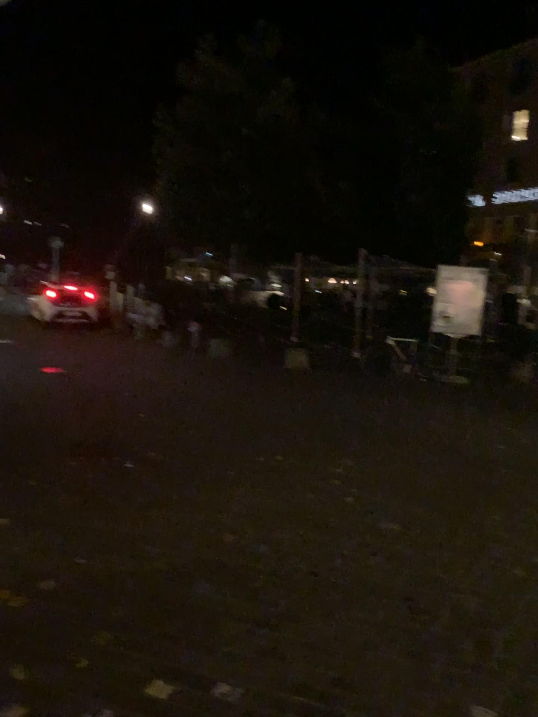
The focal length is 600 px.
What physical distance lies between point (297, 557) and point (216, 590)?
649 millimetres

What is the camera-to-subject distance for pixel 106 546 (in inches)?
145

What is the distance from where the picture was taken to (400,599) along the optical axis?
3.16 m

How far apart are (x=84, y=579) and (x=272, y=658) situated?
119cm

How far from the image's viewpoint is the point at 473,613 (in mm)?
3072

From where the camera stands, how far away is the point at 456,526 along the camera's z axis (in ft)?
13.9

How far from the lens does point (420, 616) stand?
3.01 metres

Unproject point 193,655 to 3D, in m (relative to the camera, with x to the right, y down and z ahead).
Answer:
(-0.32, 1.33, 2.60)

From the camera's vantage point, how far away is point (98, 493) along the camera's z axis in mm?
4621

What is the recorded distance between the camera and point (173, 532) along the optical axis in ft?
12.9

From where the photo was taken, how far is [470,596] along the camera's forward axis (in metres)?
3.24

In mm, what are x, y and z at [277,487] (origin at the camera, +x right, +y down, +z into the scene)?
(79, 1141, 4984)

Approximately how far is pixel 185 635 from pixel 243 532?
128 cm

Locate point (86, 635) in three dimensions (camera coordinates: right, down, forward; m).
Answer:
(-0.82, 1.29, 2.70)

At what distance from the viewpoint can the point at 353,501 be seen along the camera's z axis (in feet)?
15.4
